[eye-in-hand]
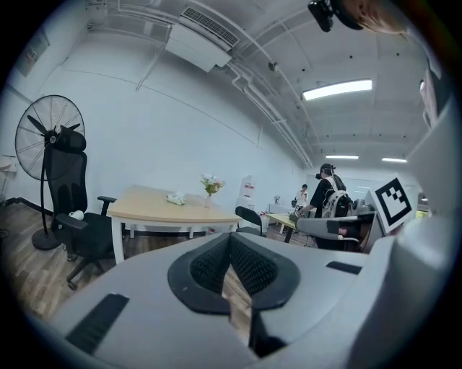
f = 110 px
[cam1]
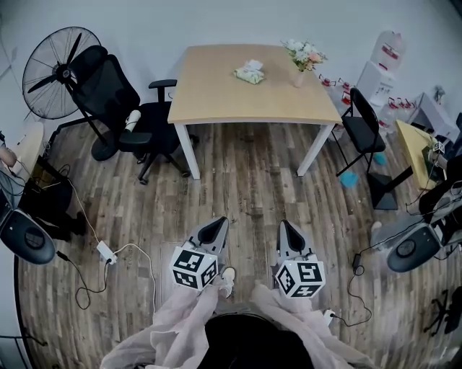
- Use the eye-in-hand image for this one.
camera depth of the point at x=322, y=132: 11 feet.
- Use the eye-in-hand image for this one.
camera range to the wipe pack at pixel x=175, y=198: 3 feet.
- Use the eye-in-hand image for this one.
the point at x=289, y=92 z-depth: 7 feet.
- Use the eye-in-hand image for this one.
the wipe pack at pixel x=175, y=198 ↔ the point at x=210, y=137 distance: 4 feet.
